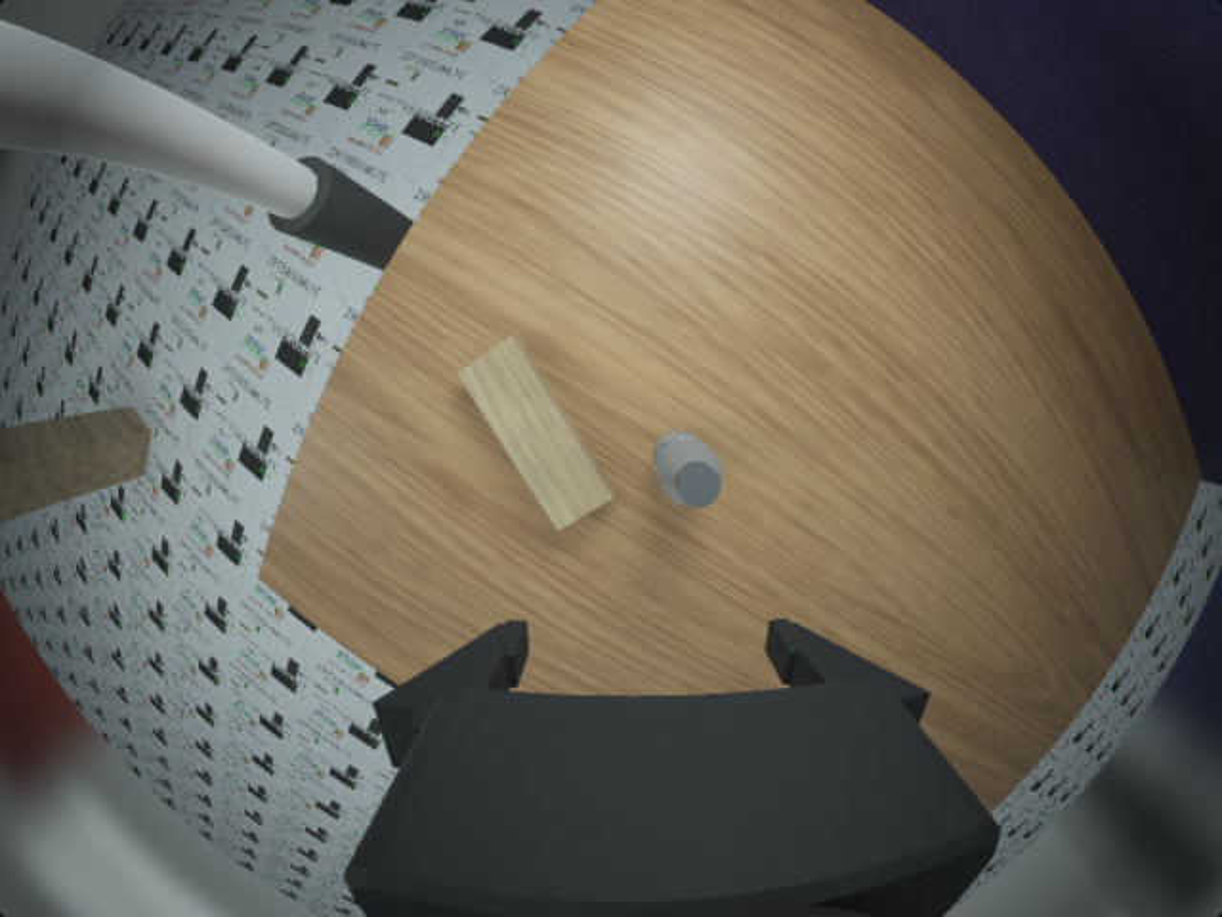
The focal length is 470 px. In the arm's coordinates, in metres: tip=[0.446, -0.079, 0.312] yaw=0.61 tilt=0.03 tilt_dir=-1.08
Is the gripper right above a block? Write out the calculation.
Block: pixel (537, 432)
Going straight down, the gripper lands at: (629, 456)
Gap right in the picture: about -0.079 m
Gap up in the picture: about 0.026 m
Picture right, in the arm's axes = (cos(yaw), sin(yaw)) = (cos(0.61), sin(0.61)) = (0.820, 0.573)
Picture up, in the arm's axes = (-sin(yaw), cos(yaw)) = (-0.573, 0.820)
Move = gap right * picture right + gap up * picture up = -0.079 * (0.820, 0.573) + 0.026 * (-0.573, 0.820) = (-0.080, -0.024) m
Target = tip + move = (0.446, -0.079) + (-0.080, -0.024) = (0.366, -0.103) m
Length of the move = sqrt((-0.080)^2 + (-0.024)^2) = 0.084 m
Lined up (within 0.02 m)? 0.084 >= 0.02, so no
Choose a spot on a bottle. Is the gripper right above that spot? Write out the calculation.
Bottle: pixel (684, 463)
Going straight down, the gripper lands at: (629, 456)
Gap right in the picture: about 0.036 m
Gap up in the picture: about 0.014 m
Picture right, in the arm's axes = (cos(yaw), sin(yaw)) = (cos(0.61), sin(0.61)) = (0.820, 0.573)
Picture up, in the arm's axes = (-sin(yaw), cos(yaw)) = (-0.573, 0.820)
Move = gap right * picture right + gap up * picture up = 0.036 * (0.820, 0.573) + 0.014 * (-0.573, 0.820) = (0.021, 0.032) m
Target = tip + move = (0.446, -0.079) + (0.021, 0.032) = (0.467, -0.047) m
Length of the move = sqrt(0.021^2 + 0.032^2) = 0.038 m
Lined up (within 0.02 m)? 0.038 >= 0.02, so no
